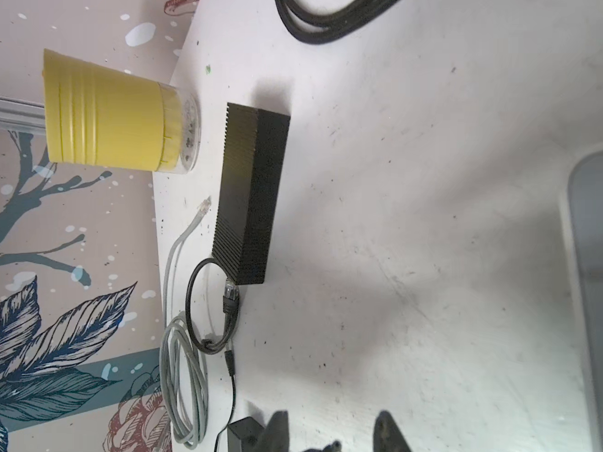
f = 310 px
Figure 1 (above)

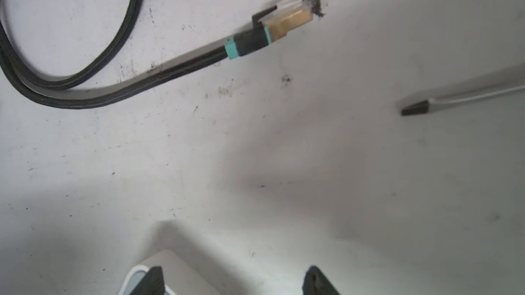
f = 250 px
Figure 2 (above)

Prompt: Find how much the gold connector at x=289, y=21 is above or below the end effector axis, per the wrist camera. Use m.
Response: Target offset 0.082 m up.

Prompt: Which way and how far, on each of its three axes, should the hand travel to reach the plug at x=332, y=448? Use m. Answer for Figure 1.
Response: It needs 0.001 m to the right, 0.024 m down and 0.008 m forward.

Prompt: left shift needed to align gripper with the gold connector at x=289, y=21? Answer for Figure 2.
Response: nope

